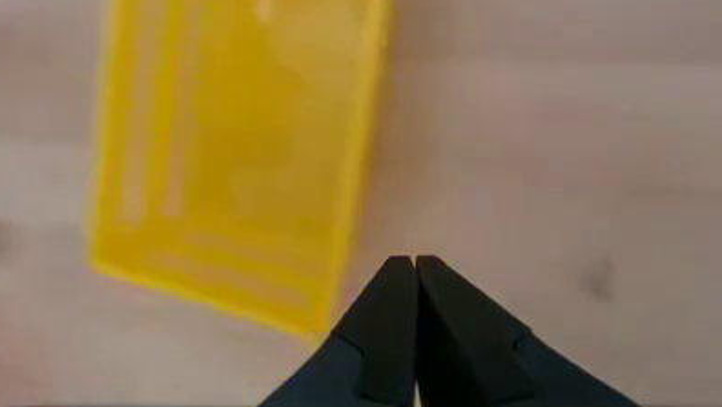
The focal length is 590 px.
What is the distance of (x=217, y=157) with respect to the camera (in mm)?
296

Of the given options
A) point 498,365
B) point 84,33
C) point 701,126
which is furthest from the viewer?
point 84,33

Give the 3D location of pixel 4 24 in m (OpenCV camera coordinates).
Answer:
(-0.210, -0.106, 0.337)

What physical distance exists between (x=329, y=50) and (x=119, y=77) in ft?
0.311

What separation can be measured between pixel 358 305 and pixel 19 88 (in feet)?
1.120

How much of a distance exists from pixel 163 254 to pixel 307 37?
0.407ft

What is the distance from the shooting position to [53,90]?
333 millimetres

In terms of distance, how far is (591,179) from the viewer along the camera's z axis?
0.243m

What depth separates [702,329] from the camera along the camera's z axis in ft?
0.786

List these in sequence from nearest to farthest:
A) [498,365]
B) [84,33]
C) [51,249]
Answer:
[498,365], [84,33], [51,249]

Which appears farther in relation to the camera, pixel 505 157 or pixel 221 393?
pixel 221 393

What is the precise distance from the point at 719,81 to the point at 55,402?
41.1cm

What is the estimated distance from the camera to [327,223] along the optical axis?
0.282 m

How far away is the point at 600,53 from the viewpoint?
0.233 m

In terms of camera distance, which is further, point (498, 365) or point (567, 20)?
point (567, 20)

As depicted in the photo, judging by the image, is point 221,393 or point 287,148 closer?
point 287,148

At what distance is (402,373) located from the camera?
0.063 metres

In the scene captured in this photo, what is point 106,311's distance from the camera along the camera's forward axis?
13.82 inches

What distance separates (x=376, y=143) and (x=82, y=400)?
258 millimetres

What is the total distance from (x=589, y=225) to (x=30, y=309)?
0.338 m

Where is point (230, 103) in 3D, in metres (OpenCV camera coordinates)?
(-0.065, -0.050, 0.289)

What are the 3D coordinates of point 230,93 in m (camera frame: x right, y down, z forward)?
(-0.065, -0.055, 0.288)

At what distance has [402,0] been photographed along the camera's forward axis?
25.6 centimetres
